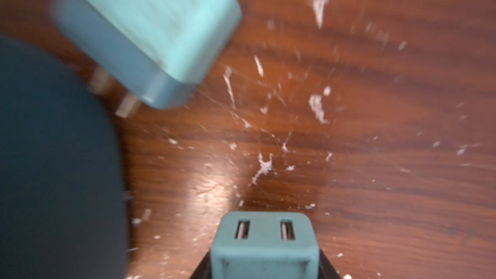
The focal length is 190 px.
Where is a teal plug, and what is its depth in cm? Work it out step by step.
Pixel: (265, 248)
Edges: (211, 267), (318, 267)
Size in the image = 318 - 211 = 107 px
Physical size ≈ 4.0 cm
Distance from the camera = focal length · physical size / size in the image = 190 · 4.0 / 107 = 7.1 cm
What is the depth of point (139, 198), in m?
0.114
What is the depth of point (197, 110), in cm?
9.7
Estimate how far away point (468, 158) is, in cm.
9.4
